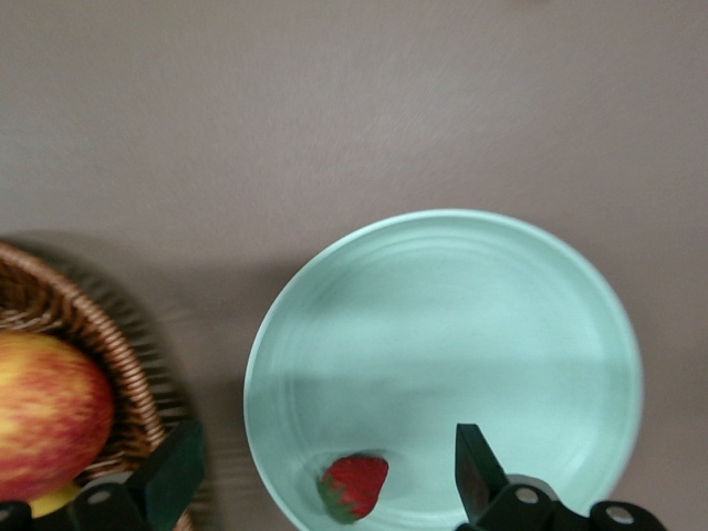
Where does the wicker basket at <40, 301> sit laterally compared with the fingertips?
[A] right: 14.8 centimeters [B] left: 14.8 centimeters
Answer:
B
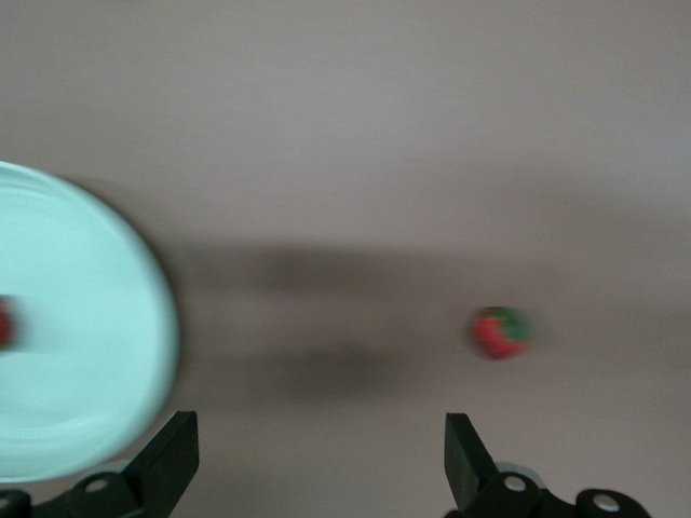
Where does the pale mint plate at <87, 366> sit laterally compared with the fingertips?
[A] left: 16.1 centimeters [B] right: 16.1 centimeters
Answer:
A
